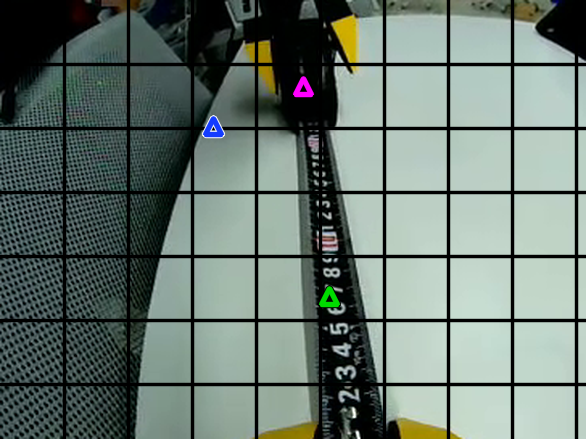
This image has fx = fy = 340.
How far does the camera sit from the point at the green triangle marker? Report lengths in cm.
15.4
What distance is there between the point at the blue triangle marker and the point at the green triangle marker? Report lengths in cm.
22.4
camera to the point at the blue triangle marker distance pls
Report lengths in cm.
31.3
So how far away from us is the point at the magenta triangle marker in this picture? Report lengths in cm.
26.0
